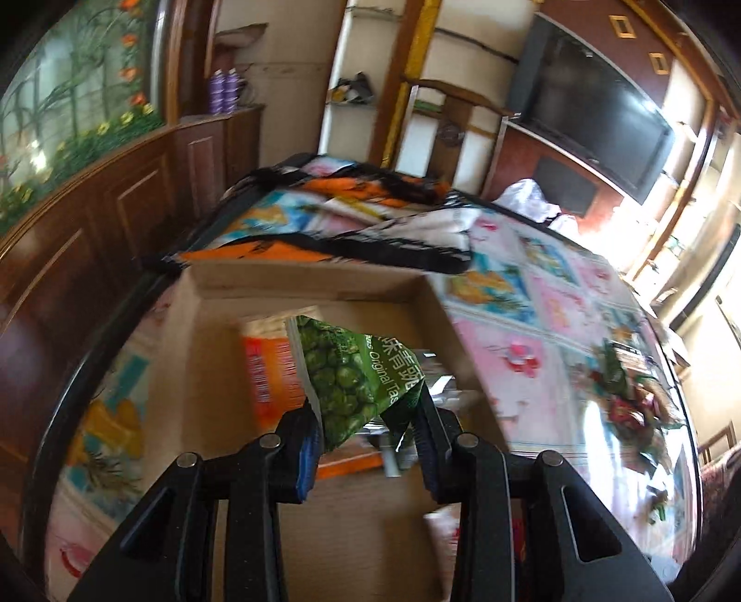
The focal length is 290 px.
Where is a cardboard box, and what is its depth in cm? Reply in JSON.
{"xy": [359, 540], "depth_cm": 12.5}
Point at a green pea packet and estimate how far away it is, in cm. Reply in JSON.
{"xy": [356, 379], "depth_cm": 9.1}
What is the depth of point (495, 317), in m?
0.290
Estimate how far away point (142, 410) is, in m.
0.147
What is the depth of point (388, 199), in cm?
40.1
